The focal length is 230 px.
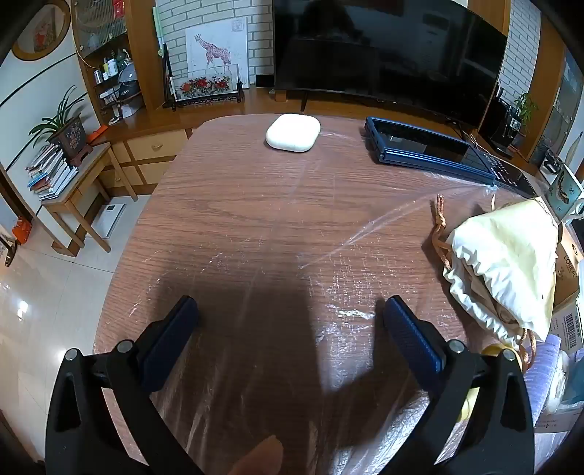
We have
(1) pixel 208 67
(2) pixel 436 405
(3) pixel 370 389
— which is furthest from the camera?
(1) pixel 208 67

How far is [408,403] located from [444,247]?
9.8 centimetres

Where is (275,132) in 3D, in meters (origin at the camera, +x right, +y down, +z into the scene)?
(-0.013, -0.093, 0.182)

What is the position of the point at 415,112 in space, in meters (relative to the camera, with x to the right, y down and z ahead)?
(0.698, -0.701, 0.967)

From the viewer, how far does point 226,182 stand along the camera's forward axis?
166 millimetres

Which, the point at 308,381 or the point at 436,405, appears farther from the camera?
the point at 308,381

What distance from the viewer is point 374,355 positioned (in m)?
0.096

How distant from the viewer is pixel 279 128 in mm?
184

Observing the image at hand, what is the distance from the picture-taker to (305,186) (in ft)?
0.535

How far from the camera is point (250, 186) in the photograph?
6.43 inches

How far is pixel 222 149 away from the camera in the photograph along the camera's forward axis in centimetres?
19.4

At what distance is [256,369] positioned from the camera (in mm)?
93

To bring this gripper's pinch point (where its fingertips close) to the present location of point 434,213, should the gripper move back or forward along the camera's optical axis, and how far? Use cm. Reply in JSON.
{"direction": "forward", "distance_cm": 2.0}

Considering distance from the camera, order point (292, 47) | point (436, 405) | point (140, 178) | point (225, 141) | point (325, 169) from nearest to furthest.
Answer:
point (436, 405) < point (325, 169) < point (225, 141) < point (292, 47) < point (140, 178)

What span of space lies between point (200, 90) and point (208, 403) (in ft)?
4.304

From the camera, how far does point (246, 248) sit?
0.432ft

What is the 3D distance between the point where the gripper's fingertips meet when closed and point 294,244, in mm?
31

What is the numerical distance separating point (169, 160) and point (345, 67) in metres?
1.033

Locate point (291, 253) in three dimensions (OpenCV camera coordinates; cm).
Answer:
(0.0, 0.9, 13.0)

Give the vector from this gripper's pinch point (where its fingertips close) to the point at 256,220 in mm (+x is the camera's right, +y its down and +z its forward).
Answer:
(-21, -46, 13)

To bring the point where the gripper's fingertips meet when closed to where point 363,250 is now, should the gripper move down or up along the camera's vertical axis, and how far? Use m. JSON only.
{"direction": "up", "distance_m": 0.028}

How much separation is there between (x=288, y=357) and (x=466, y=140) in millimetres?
1406

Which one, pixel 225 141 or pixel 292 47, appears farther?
pixel 292 47

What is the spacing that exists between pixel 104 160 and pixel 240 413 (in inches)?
57.43

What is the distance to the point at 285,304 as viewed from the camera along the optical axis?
0.113 meters

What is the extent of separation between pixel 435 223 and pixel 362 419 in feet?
0.462

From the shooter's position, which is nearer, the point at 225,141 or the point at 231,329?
the point at 231,329
